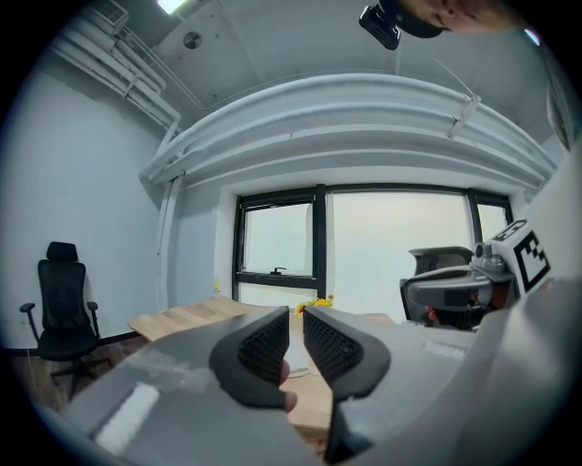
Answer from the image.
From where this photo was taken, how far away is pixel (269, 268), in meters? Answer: 1.371 meters
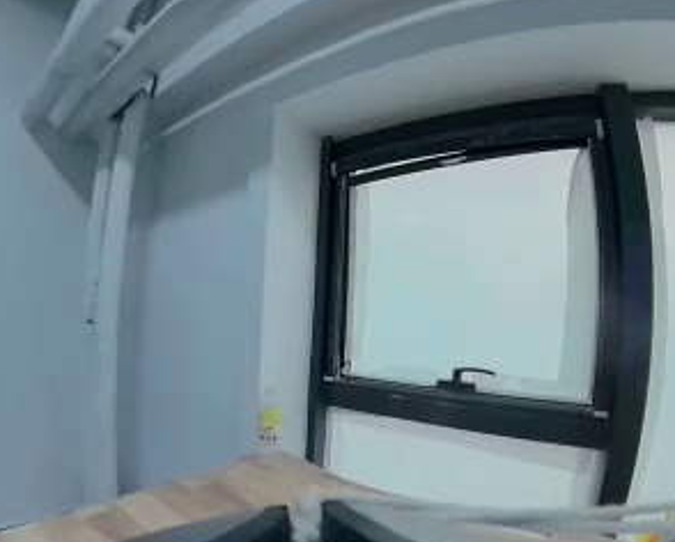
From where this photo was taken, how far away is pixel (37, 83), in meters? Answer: 1.035 meters
